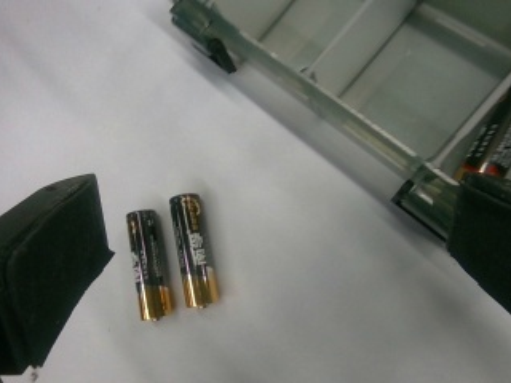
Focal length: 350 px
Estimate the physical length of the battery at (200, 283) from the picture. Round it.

Roughly 5 cm.

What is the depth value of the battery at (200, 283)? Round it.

Roughly 15 cm.

